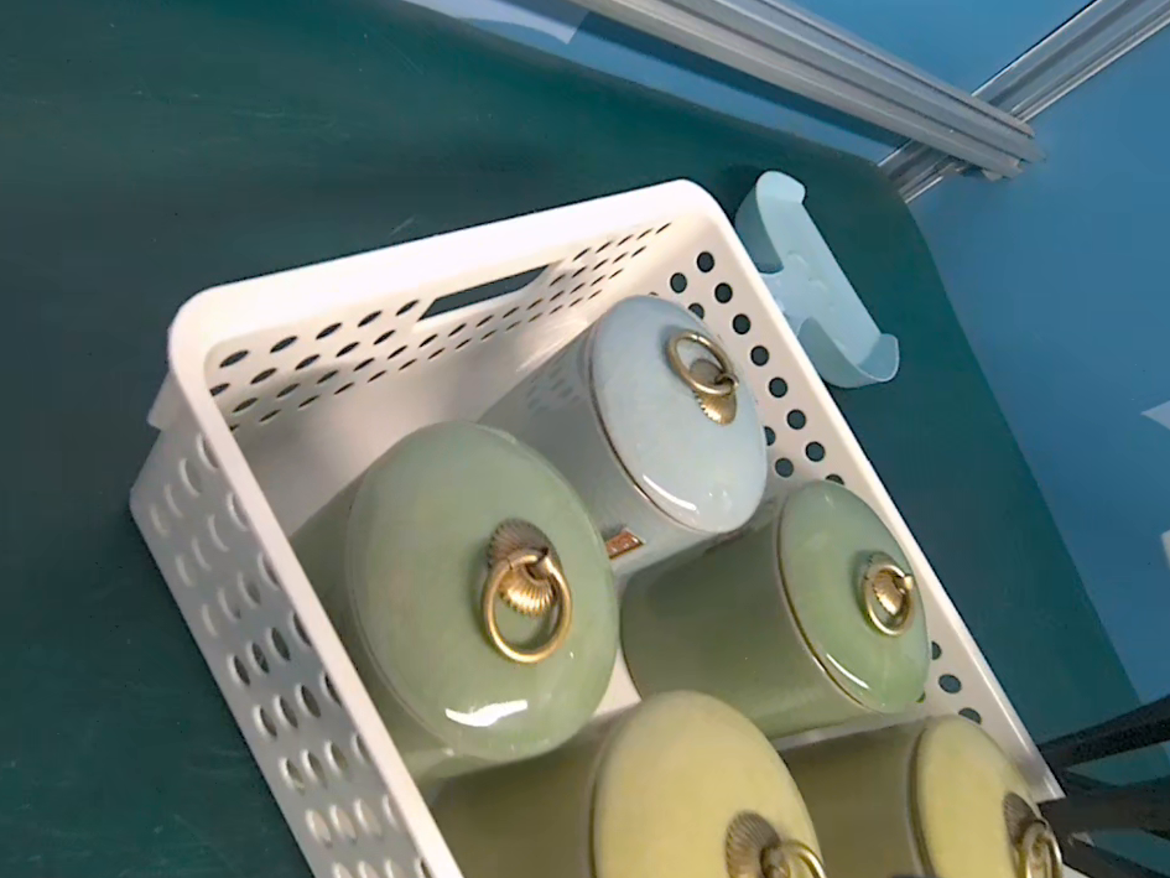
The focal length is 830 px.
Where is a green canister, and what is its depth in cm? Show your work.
Pixel: (783, 622)
Endpoints: (752, 524), (794, 734)
Span in the image = √((794 - 752)² + (734 - 524)²) = 214 px
Actual span ≈ 6.8 cm
Distance = focal length × actual span / span in the image = 830 × 6.8 / 214 = 26.4 cm
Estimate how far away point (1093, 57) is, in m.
0.642
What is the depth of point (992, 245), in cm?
71.1
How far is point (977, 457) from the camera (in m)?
0.589
